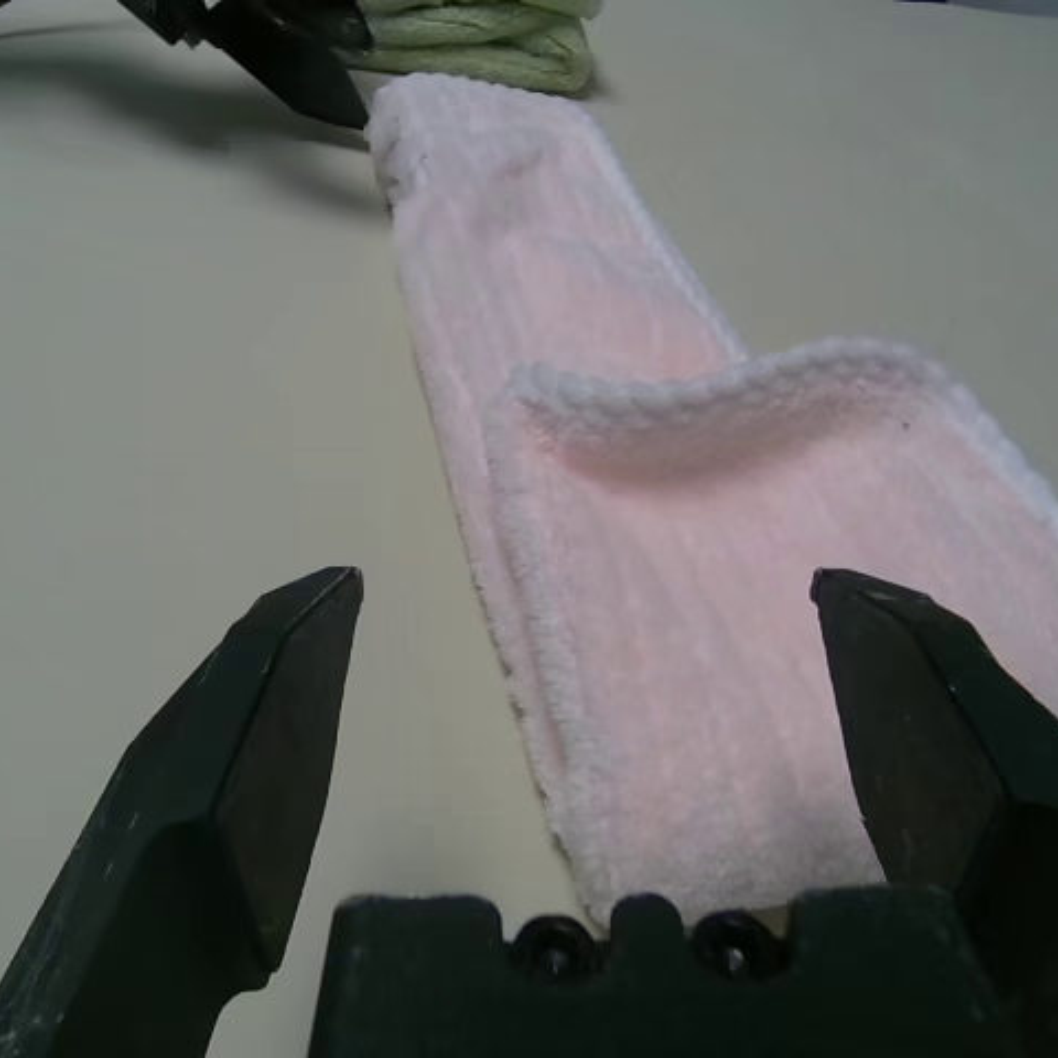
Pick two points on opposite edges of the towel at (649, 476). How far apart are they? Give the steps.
Actual size: about 12.5 cm
Endpoints: (464, 533), (957, 383)
Apparent size = sqrt((957 - 464)^2 + (533 - 383)^2) = 515 px
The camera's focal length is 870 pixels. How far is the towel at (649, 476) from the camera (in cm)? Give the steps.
Depth = focal length * actual size / apparent size = 870 * 12.5 / 515 = 21.1 cm
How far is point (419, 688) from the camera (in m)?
0.19
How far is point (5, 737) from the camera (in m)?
0.17
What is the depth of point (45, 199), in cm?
29.3
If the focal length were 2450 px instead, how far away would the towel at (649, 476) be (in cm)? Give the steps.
Depth = focal length * actual size / apparent size = 2450 * 12.5 / 515 = 59.5 cm
